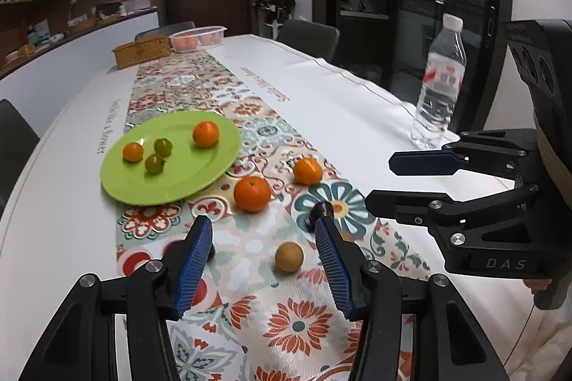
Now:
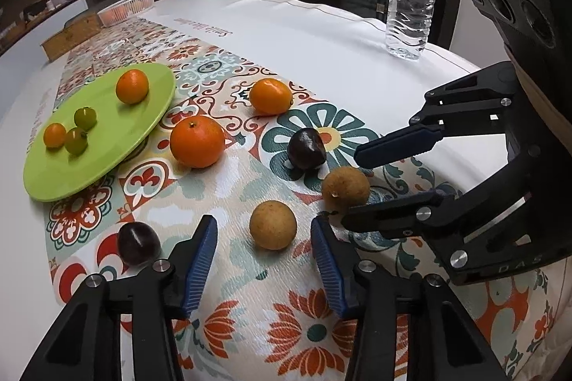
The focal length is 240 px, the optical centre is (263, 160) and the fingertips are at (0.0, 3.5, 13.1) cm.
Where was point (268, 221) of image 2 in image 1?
[287, 253]
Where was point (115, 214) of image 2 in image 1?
[182, 226]
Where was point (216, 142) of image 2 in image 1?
[265, 197]
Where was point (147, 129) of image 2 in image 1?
[216, 175]
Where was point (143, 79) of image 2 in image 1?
[216, 131]
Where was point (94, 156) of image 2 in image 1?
[169, 181]
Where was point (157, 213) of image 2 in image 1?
[215, 233]
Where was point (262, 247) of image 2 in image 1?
[279, 268]
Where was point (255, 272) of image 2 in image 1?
[271, 282]
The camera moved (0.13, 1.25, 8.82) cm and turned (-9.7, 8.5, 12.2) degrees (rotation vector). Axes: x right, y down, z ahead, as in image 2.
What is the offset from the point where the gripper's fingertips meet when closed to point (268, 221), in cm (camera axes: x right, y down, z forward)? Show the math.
Same point in image 1: (287, 253)
Lens distortion: too large to triangulate
Estimated depth ≈ 11.9 cm
Right of the camera = (x - centre x) × depth / focal length = (268 - 263) × 11.9 / 240 = 0.2 cm
Down from the camera = (y - centre y) × depth / focal length = (221 - 160) × 11.9 / 240 = 3.0 cm
Offset = (right, down, depth) - fingertips = (0.2, 3.0, 11.9) - (0.0, 3.5, 13.1) = (0.2, -0.5, -1.2) cm
Would the fingertips close on that exact spot? yes
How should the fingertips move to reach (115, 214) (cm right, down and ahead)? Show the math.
Same point in image 1: (182, 226)
Lens distortion: too large to triangulate
Estimated depth ≈ 15.4 cm
Right of the camera ≈ -11.3 cm
Down from the camera ≈ 4.1 cm
Offset = (right, down, depth) - fingertips = (-11.3, 4.1, 15.4) - (0.0, 3.5, 13.1) = (-11.3, 0.6, 2.3) cm
Would the fingertips close on that exact spot? no
